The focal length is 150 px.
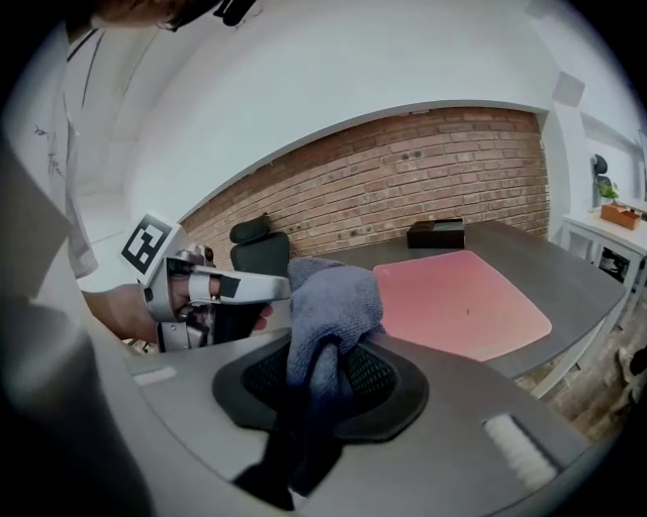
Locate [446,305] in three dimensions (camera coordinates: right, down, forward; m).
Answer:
(0.299, 0.128, 0.299)

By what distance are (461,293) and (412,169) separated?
67.7cm

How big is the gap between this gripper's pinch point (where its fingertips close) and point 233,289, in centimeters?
8.7

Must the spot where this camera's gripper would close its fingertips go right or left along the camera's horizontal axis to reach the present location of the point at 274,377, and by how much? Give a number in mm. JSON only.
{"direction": "left", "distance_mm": 21}

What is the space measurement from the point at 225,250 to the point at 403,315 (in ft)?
4.874

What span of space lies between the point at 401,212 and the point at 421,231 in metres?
0.220

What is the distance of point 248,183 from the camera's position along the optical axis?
991 mm

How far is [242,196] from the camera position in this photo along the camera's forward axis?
104.5 cm

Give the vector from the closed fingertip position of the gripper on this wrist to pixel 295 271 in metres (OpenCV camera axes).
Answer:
(-0.016, -0.038, 0.020)

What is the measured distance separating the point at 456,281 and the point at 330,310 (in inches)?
18.59

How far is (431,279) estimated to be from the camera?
411mm

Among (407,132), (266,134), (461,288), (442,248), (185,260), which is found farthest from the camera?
(266,134)

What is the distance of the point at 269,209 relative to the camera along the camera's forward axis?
3.326ft

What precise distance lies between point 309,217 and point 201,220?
1190mm

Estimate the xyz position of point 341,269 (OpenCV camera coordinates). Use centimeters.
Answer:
(1.3, 1.2, 11.2)

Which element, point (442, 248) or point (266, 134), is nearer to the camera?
point (442, 248)

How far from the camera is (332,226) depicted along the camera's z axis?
0.928m

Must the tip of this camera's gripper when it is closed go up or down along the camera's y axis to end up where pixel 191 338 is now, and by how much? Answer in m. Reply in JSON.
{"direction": "down", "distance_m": 0.051}

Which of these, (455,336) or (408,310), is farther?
(408,310)

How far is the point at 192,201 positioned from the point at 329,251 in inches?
49.06

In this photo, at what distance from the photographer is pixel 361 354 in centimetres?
7.4

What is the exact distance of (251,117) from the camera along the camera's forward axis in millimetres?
673

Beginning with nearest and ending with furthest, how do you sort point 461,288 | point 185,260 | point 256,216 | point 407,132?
point 185,260 < point 461,288 < point 407,132 < point 256,216

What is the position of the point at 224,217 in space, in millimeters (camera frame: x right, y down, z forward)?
(-846, -305, 1168)

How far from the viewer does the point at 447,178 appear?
63.7 centimetres

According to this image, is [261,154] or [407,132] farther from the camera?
[261,154]

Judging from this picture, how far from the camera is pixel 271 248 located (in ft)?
3.154
